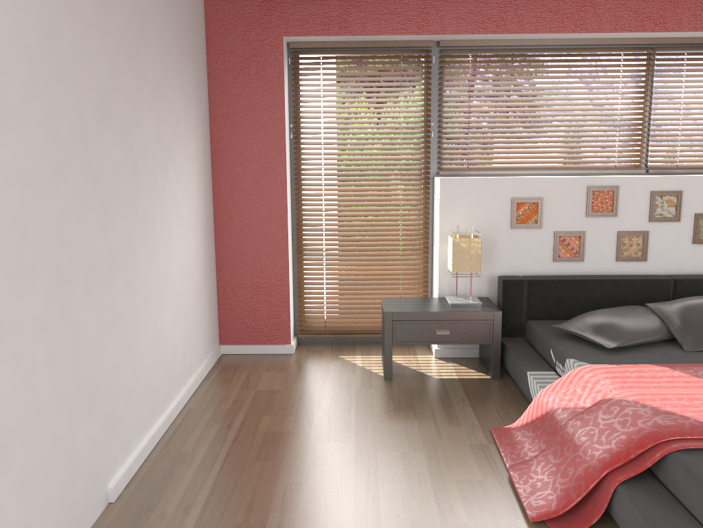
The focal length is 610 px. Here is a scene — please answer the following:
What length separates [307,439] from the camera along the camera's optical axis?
290 cm

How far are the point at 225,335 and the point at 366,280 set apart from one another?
3.46 ft

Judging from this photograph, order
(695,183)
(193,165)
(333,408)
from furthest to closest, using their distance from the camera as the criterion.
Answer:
(695,183)
(193,165)
(333,408)

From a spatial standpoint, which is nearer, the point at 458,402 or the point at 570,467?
the point at 570,467

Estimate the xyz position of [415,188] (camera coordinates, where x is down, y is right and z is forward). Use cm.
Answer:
(-52, 44, 422)

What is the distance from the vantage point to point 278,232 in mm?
4102

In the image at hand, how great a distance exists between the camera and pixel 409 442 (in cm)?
286

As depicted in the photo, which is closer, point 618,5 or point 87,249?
point 87,249

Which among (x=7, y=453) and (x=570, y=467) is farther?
(x=570, y=467)

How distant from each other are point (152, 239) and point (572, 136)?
285cm

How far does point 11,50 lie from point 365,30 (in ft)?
8.41

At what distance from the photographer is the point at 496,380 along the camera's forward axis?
3.67 metres

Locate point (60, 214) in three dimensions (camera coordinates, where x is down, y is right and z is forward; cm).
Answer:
(-16, -96, 200)

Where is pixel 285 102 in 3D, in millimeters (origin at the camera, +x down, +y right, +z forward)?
(-1056, -433, 3976)

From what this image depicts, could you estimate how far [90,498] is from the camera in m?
2.21

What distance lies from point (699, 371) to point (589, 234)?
4.51 feet

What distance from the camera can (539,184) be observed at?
3929mm

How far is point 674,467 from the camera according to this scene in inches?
80.4

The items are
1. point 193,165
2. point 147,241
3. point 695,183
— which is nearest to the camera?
point 147,241

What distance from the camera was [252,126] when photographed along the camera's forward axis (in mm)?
3989

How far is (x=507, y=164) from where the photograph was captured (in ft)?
13.9

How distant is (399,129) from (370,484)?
2.53 meters

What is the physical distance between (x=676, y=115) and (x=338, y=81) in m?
2.30
